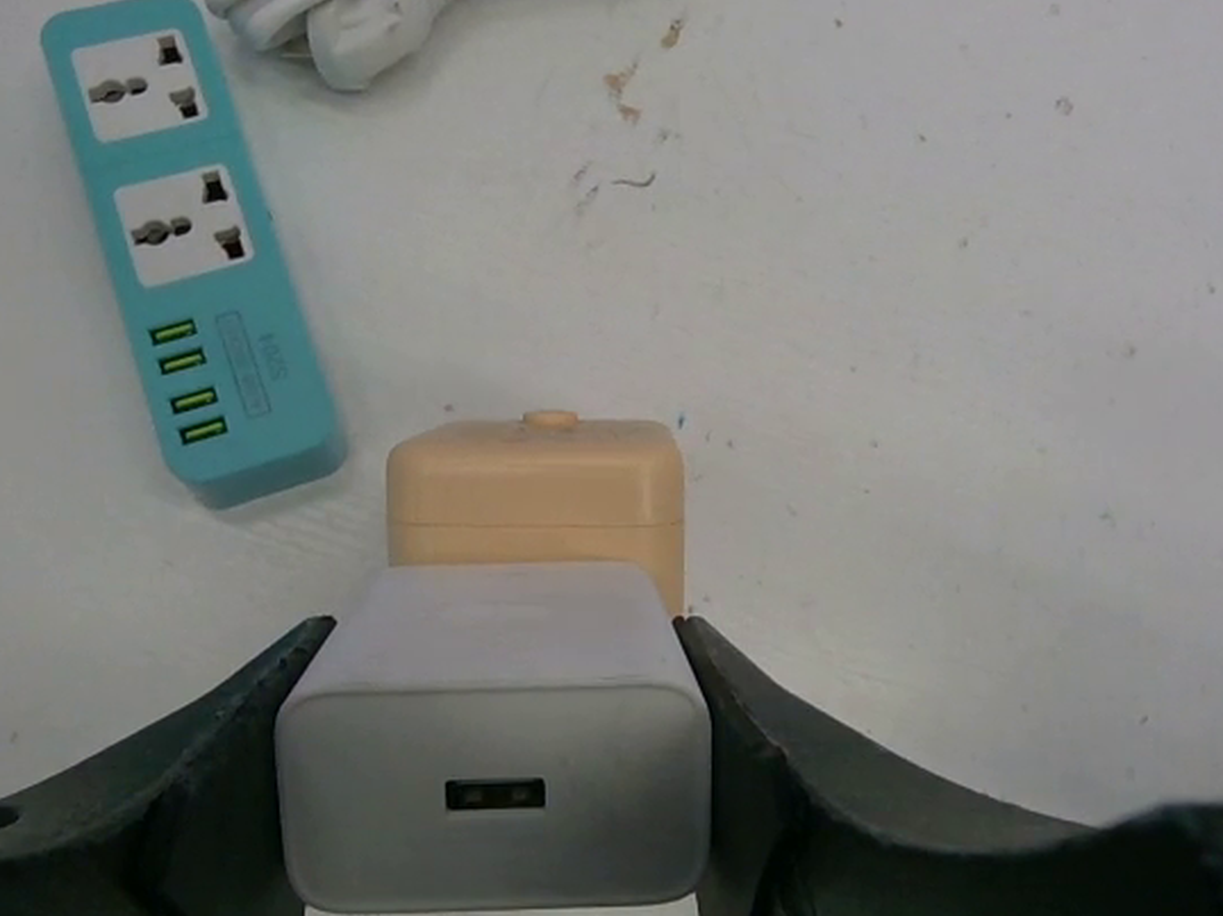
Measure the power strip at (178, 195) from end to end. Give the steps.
True size ≈ 16.0 cm
Opposite edges: (120, 3), (267, 491)
Apparent size = √((267 − 120)² + (491 − 3)²) = 510 px
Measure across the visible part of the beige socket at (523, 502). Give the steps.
True size ≈ 5.4 cm
Opposite edges: (390, 487), (682, 520)
Apparent size = √((682 − 390)² + (520 − 487)²) = 294 px
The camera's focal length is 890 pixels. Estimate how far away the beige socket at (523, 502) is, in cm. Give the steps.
Distance = focal length × true size / apparent size = 890 × 5.4 / 294 = 16.3 cm
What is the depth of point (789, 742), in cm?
9.3
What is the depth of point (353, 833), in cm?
10.3
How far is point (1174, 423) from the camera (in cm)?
32.7
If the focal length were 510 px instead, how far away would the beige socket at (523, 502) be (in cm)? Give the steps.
Distance = focal length × true size / apparent size = 510 × 5.4 / 294 = 9.4 cm
